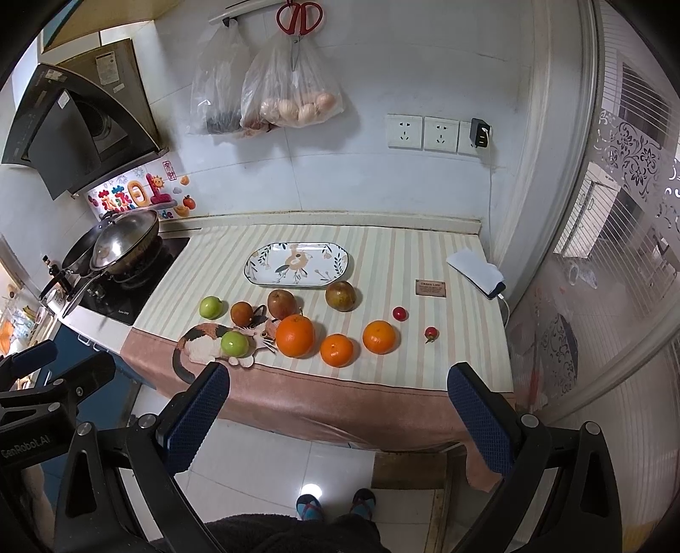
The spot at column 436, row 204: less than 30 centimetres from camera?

No.

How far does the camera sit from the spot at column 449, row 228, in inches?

28.2

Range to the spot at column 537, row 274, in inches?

21.6

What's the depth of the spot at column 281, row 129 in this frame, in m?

0.586

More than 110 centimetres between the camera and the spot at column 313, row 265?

No.

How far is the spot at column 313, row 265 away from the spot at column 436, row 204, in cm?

38.5

